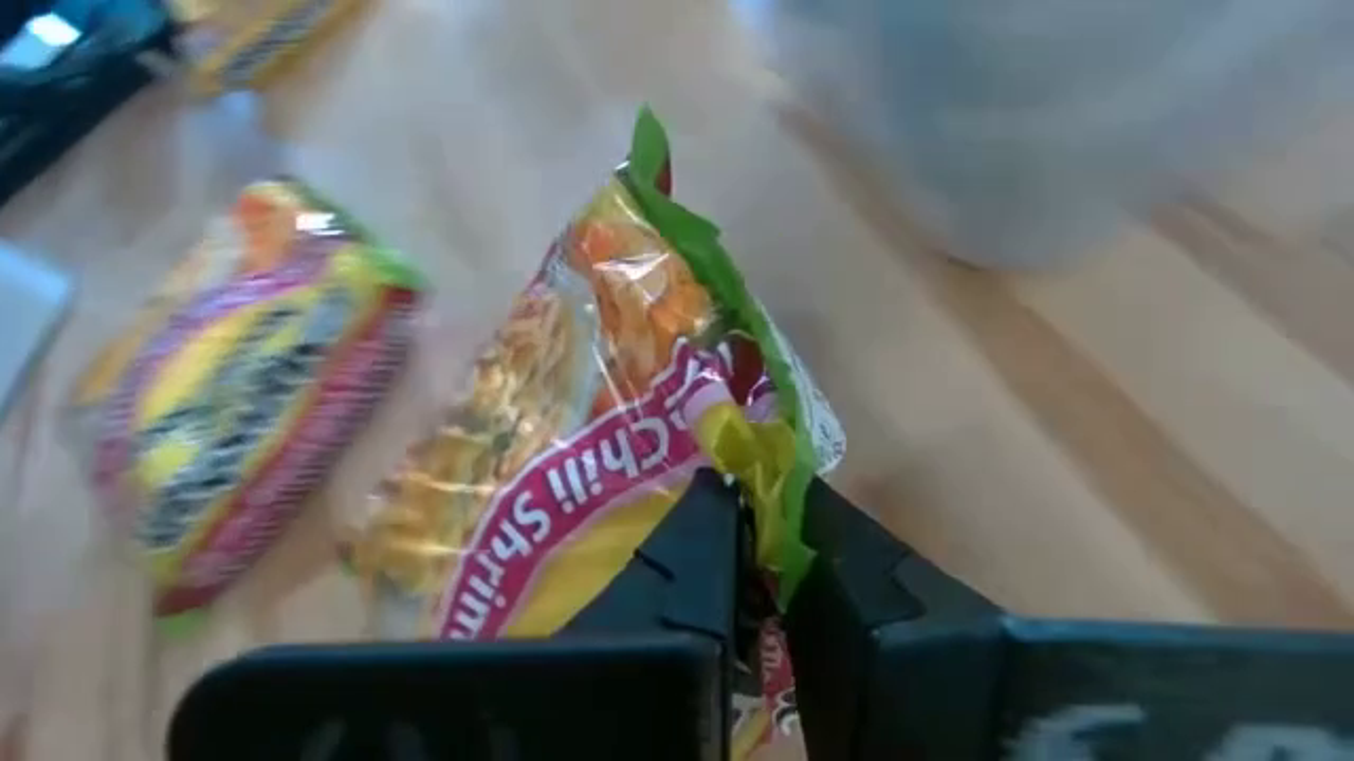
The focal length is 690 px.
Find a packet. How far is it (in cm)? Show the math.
Position in the image: (223, 400)
Endpoints: (117, 526), (369, 235)
Apparent size = sqrt((369 - 117)^2 + (526 - 235)^2) = 385 px
Real size ≈ 12.1 cm
Depth = focal length * real size / apparent size = 690 * 12.1 / 385 = 21.7 cm
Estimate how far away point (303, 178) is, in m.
0.314
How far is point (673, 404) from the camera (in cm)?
11.3
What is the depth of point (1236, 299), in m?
0.132
